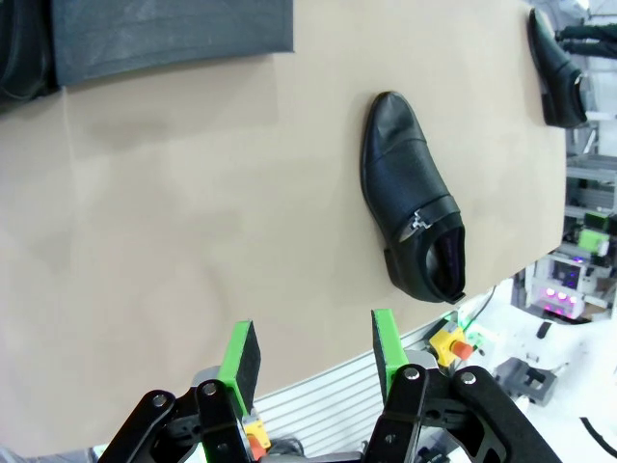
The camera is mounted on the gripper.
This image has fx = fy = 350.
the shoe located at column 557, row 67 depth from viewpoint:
0.529m
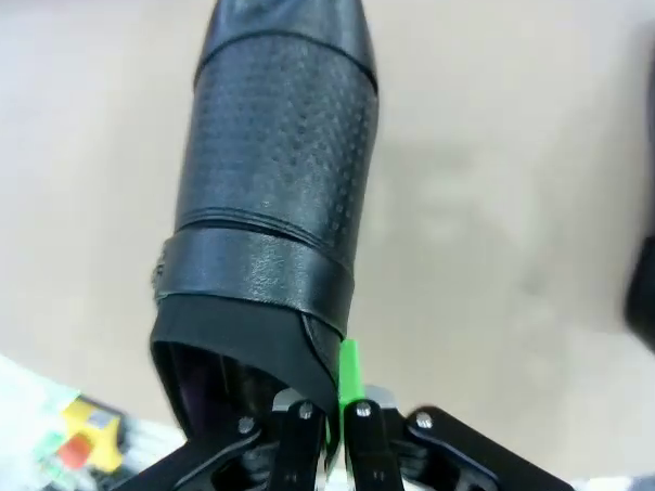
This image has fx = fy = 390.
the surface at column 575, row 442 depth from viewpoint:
0.258m
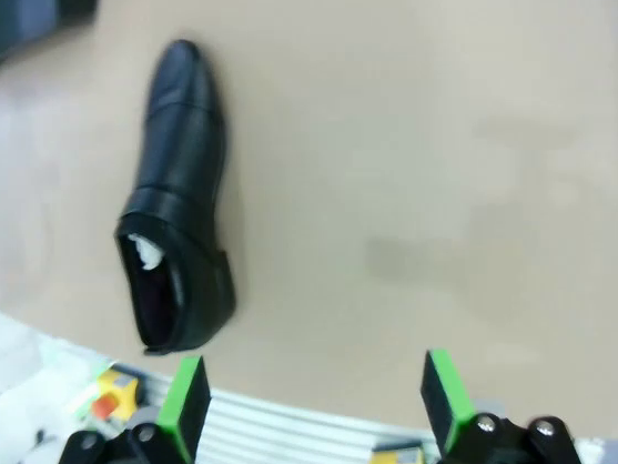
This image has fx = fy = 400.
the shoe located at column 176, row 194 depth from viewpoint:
0.303m
